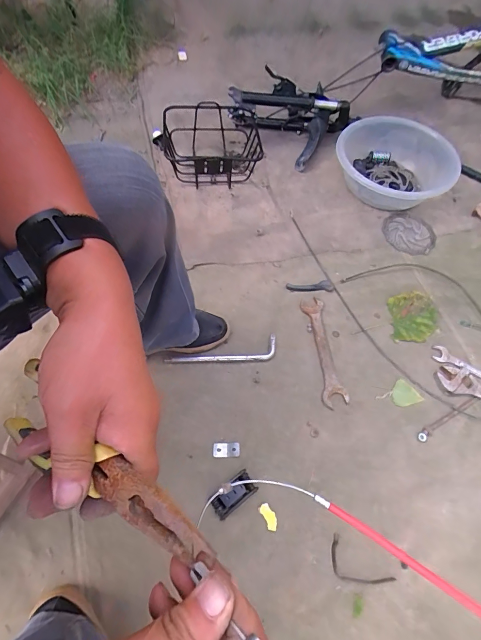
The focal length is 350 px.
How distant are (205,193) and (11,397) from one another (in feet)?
2.373

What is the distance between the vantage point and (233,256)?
91.9 centimetres

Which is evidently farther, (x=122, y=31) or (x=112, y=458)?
(x=122, y=31)

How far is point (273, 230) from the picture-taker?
3.192 feet

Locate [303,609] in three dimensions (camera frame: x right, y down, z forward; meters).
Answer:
(0.105, 0.482, 0.579)

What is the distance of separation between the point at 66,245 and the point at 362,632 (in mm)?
712

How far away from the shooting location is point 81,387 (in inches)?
8.10

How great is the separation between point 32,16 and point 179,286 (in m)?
1.484

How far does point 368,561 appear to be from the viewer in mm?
601

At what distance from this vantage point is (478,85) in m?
0.974

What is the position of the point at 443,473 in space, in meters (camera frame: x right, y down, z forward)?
(0.398, 0.302, 0.682)

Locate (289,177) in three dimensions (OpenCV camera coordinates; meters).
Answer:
(0.152, -0.444, 1.084)

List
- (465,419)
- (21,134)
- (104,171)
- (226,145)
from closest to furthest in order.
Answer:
(21,134) → (104,171) → (465,419) → (226,145)

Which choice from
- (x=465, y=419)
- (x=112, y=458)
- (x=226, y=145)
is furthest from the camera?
(x=226, y=145)

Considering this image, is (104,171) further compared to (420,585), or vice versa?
(420,585)

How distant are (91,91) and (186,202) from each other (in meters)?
0.643

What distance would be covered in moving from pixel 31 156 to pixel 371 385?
0.715m

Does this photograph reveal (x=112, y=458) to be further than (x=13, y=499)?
No

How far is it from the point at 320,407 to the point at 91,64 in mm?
1422

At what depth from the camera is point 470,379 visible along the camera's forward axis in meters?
0.763

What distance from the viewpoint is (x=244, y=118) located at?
109.3cm

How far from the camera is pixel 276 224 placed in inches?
38.69

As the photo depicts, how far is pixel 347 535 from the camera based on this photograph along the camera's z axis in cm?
61.8
